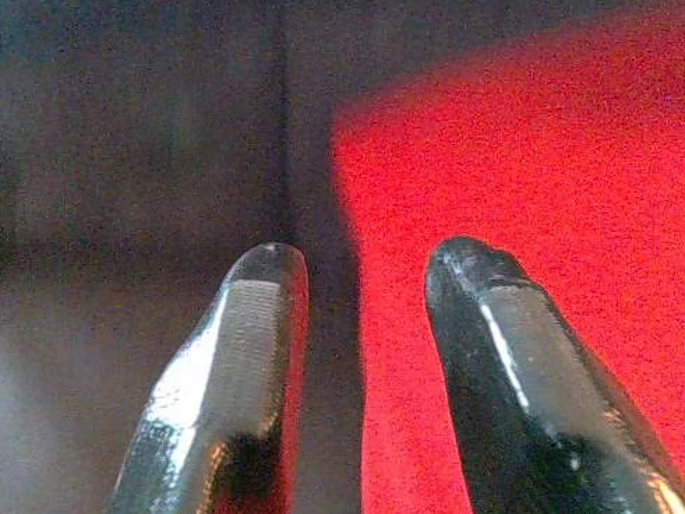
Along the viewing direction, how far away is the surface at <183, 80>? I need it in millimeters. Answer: Looks like 590 millimeters.
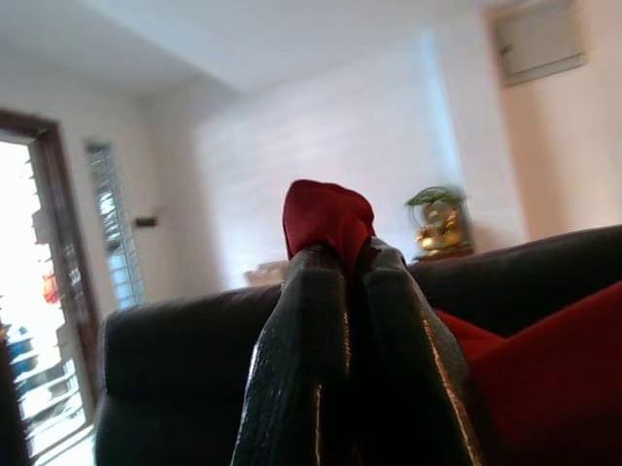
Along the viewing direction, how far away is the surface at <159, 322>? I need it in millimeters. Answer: Looks like 892 millimeters.
